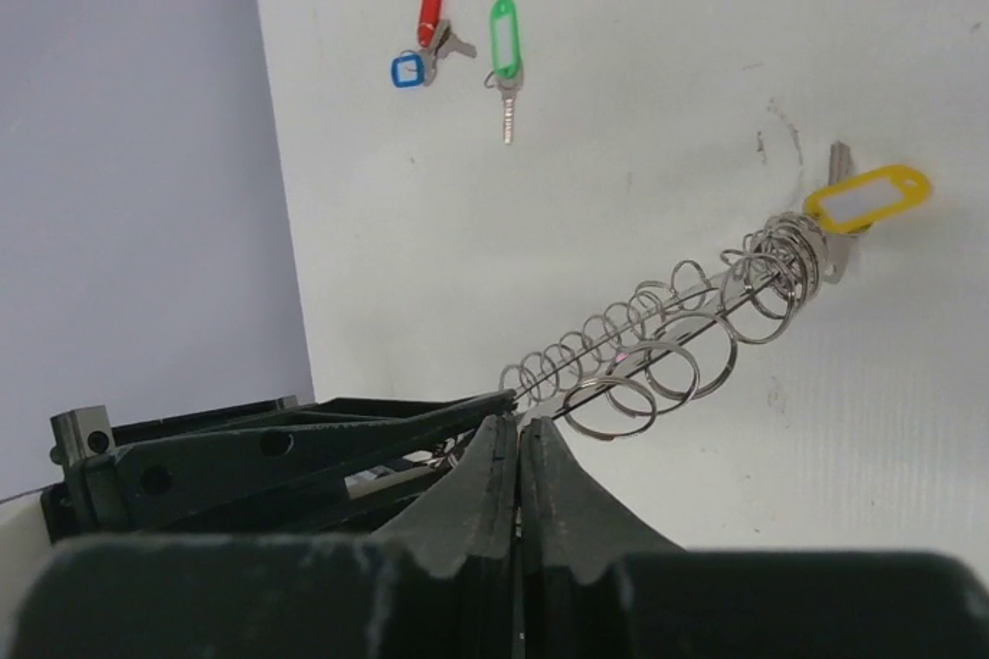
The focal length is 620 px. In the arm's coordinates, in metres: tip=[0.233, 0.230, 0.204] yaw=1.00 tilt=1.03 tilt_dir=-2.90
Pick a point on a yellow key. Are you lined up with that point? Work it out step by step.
Yellow key: pixel (865, 196)
Spot straight below the gripper: (856, 322)
Offset right in the image ≈ -0.002 m
Offset up in the image ≈ 0.052 m
Image right, in the arm's axes = (cos(yaw), sin(yaw)) = (cos(1.00), sin(1.00)) = (0.540, 0.841)
Image up, in the arm's axes = (-sin(yaw), cos(yaw)) = (-0.841, 0.540)
Move = offset right · image right + offset up · image up = -0.002 · (0.540, 0.841) + 0.052 · (-0.841, 0.540) = (-0.045, 0.026) m
New position = tip + move = (0.233, 0.230) + (-0.045, 0.026) = (0.188, 0.256) m
Distance to move = √((-0.045)² + 0.026²) = 0.052 m
Lined up (within 0.02 m)? 0.052 ≥ 0.02, so no
